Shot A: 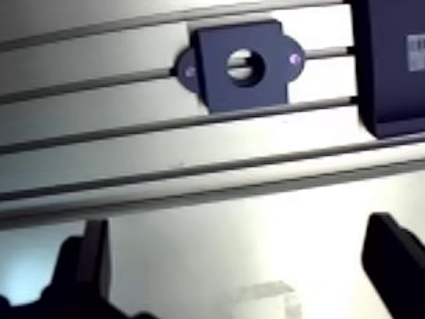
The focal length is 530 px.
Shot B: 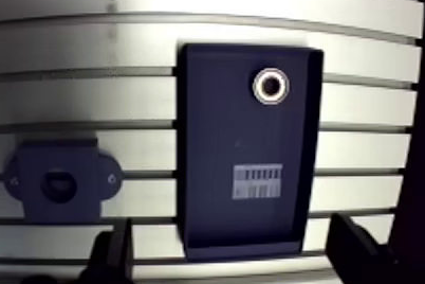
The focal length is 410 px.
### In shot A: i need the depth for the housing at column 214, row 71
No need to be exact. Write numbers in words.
Eighteen inches.

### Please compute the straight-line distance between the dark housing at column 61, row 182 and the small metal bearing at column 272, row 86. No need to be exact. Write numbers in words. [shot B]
Nine inches.

